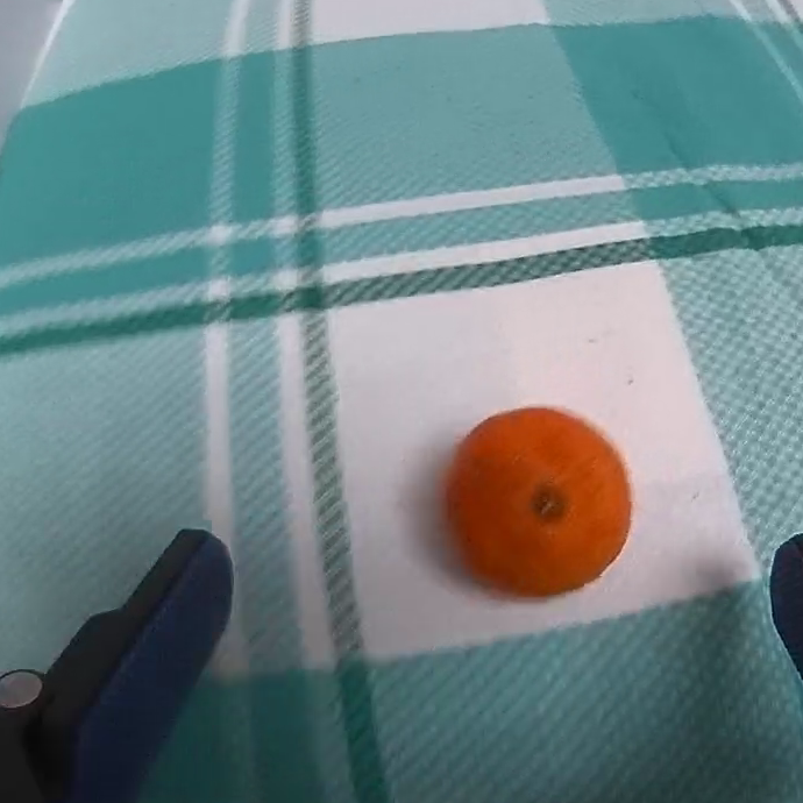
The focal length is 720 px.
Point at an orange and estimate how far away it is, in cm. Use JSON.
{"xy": [539, 497], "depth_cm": 11.2}
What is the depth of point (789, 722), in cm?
11.2
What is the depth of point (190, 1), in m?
0.222
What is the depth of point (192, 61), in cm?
20.2
